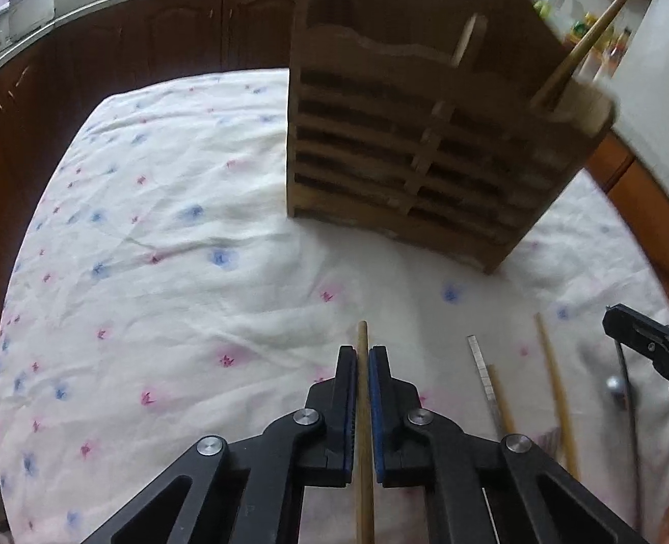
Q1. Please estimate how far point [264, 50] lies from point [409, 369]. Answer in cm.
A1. 119.3

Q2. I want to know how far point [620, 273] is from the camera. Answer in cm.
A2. 26.0

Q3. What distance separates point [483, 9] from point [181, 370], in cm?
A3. 26.7

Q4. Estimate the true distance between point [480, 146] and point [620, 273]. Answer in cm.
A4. 28.1

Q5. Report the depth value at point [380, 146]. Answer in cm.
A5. 16.7

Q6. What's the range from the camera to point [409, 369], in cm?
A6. 17.3

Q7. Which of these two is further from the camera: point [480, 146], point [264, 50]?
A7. point [264, 50]

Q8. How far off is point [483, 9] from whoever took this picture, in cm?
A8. 12.5

